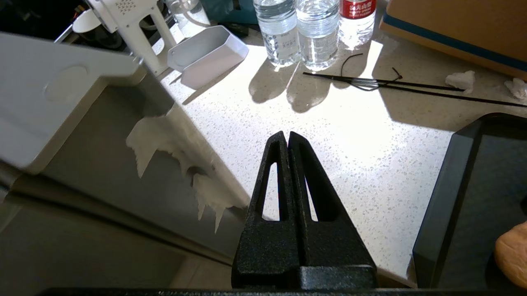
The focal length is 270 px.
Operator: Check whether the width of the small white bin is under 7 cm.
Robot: Nope
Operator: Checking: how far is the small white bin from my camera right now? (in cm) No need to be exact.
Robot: 56 cm.
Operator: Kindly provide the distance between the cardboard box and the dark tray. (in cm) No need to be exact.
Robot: About 25 cm, straight-line.
